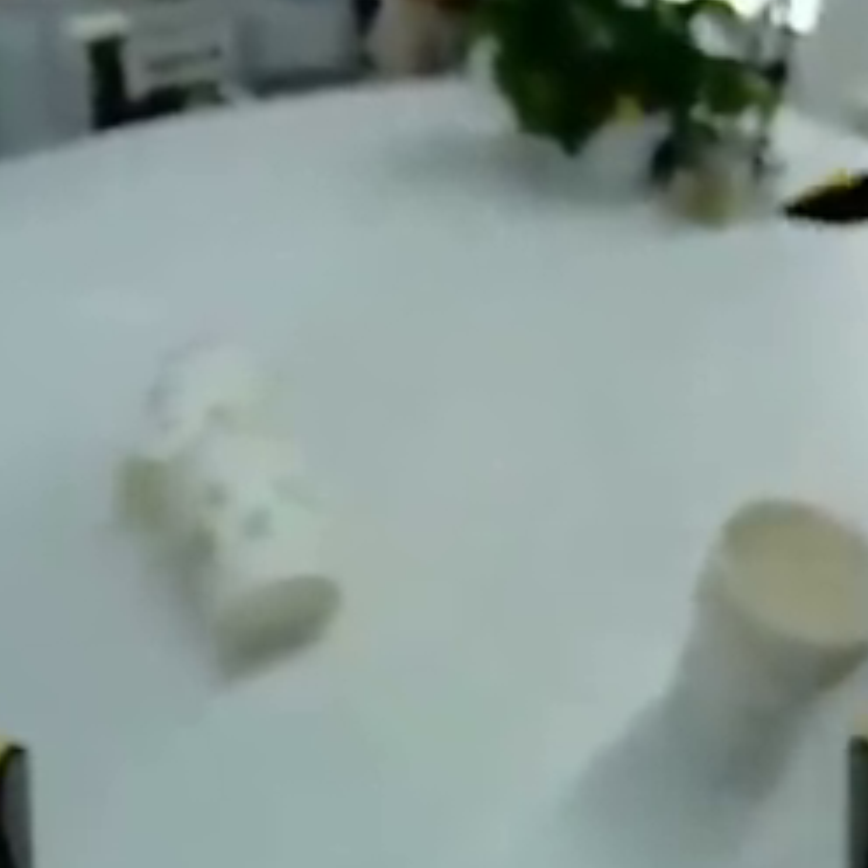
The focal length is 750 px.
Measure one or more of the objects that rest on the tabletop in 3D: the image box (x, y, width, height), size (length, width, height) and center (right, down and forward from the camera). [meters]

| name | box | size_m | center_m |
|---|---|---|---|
| white paper cup | [126, 416, 214, 252] | [0.114, 0.066, 0.062] | [-0.090, 0.047, 0.331] |

